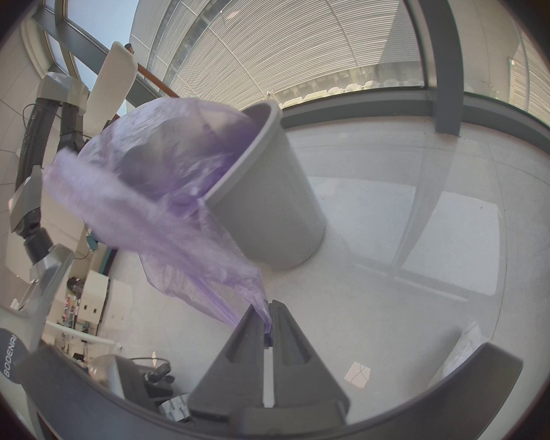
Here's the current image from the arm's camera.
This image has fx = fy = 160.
> Estimate the camera's range to the surface at x=414, y=233.
roughly 0.210 metres
> Seen from the camera, which is farther off, the surface at x=404, y=307 or the surface at x=367, y=225?
the surface at x=367, y=225
> what depth is the surface at x=373, y=220 at
roughly 0.263 metres
> What's the straight distance from the surface at x=350, y=182 over to the surface at x=367, y=225?
roughly 0.113 metres
> Which is nearer in depth, the surface at x=350, y=182 or the surface at x=346, y=297?
the surface at x=346, y=297
> What's the z-distance of the surface at x=338, y=317 from the camera?
roughly 0.215 metres
